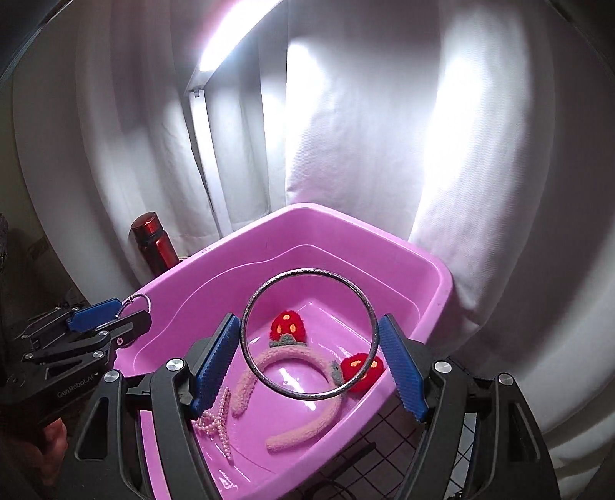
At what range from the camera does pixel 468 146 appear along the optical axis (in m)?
0.14

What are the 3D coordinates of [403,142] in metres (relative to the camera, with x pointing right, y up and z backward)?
(0.123, 0.158, -0.265)

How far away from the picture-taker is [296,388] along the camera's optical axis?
0.32 m

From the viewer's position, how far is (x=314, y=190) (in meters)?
0.33

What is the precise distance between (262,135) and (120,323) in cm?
49.0

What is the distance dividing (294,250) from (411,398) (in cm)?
31.6

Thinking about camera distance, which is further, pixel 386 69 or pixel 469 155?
pixel 386 69

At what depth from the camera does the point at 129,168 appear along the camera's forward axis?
0.37m

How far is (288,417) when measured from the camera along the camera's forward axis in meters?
0.28

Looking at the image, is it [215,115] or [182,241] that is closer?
[215,115]

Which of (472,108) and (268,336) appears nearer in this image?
(472,108)

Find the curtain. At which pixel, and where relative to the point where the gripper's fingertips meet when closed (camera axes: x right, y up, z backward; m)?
(384, 135), offset (0.099, 0.205, -0.140)

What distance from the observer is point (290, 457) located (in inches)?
9.21

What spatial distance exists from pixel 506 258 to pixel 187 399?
9.44 inches

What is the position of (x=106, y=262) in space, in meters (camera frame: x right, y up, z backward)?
(-0.517, -0.001, -0.437)

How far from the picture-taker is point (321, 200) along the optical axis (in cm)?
34.4

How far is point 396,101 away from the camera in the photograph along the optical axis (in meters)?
0.23

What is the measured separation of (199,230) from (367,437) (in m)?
0.53

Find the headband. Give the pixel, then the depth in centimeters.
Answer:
(296, 354), 33.3 centimeters
